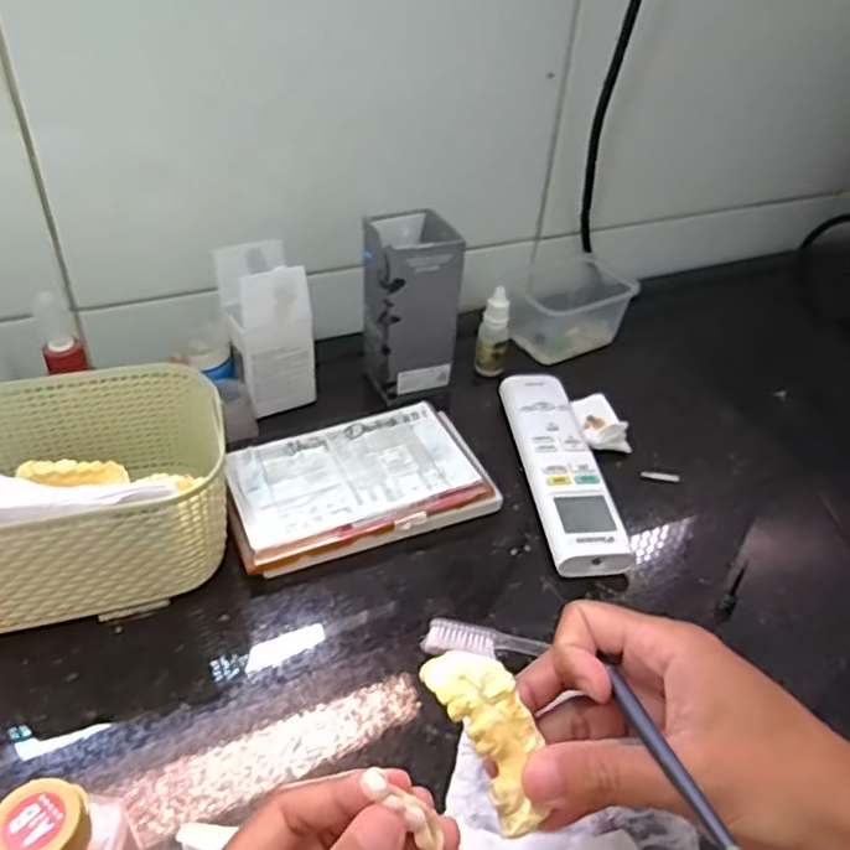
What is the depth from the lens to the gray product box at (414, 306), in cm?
54.6
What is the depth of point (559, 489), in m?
0.473
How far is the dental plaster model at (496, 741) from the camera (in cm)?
26.6
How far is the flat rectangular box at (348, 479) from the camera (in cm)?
46.3
